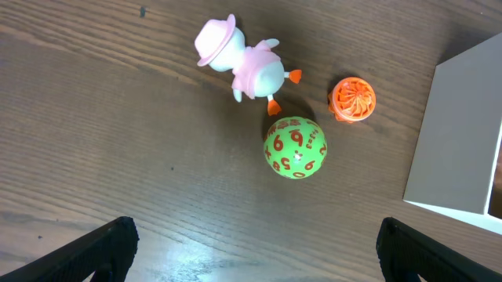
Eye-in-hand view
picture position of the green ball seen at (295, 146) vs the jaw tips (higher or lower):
higher
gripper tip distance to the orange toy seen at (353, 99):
24.5 cm
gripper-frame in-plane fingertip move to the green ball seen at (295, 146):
right: 4.1 cm / down: 3.8 cm
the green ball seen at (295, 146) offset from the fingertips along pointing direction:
14.5 cm
